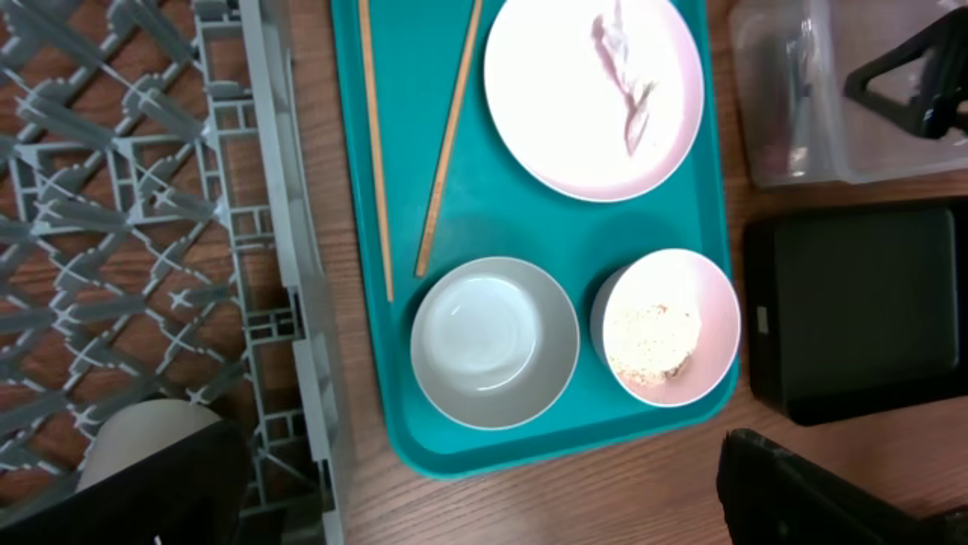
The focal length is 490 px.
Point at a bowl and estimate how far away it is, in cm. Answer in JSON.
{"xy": [495, 341], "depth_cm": 38.1}
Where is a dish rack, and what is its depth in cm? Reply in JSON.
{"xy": [156, 159], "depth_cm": 31.8}
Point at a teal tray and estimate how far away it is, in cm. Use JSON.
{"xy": [505, 217], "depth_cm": 38.7}
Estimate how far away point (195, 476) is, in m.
0.078
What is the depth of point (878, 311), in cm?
48.2
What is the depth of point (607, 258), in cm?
40.9
